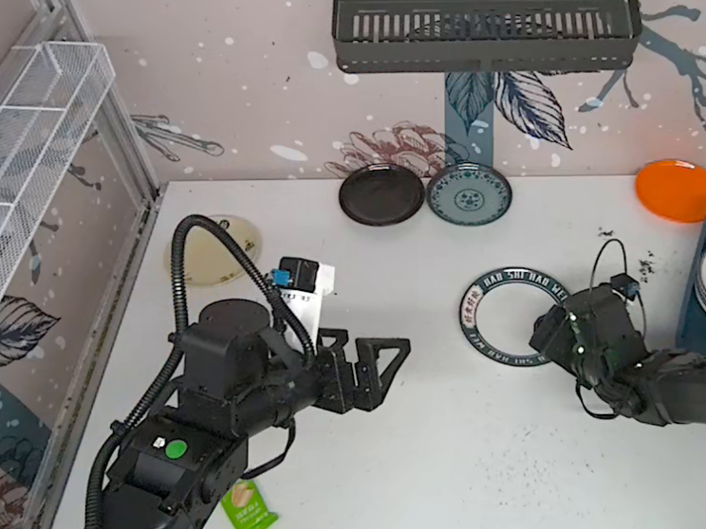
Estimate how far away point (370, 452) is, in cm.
90.6
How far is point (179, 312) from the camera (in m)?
0.542
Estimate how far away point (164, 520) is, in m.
0.489
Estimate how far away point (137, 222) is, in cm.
124.2
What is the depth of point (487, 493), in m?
0.880
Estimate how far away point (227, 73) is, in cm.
109.5
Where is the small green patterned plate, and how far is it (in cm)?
(463, 191), 121.1 cm
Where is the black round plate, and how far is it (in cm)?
(379, 195), 130.2 cm
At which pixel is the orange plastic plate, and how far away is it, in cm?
(683, 191), 120.5 cm
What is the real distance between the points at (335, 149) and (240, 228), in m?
0.215
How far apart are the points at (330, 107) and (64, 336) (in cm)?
53.8
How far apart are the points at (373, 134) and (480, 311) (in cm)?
36.9
